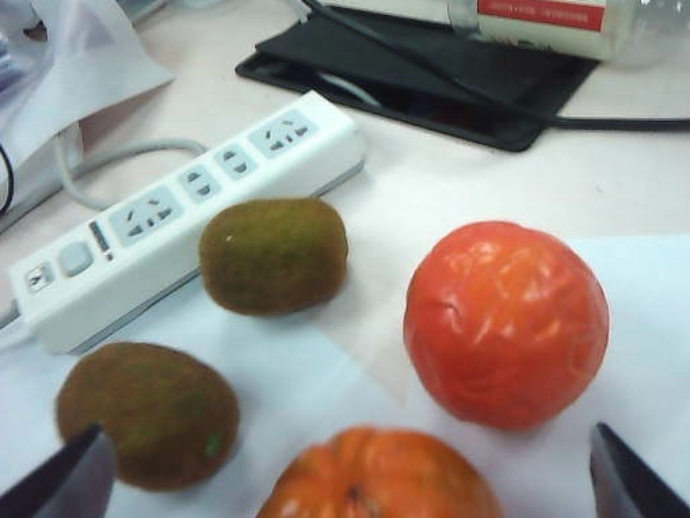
Would a move to the left bring the gripper in line with the white power strip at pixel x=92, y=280? Write 1 for yes and 0 for no.
1
What's the camera's distance to the white power strip? Give it in inches. Number only.
12.1
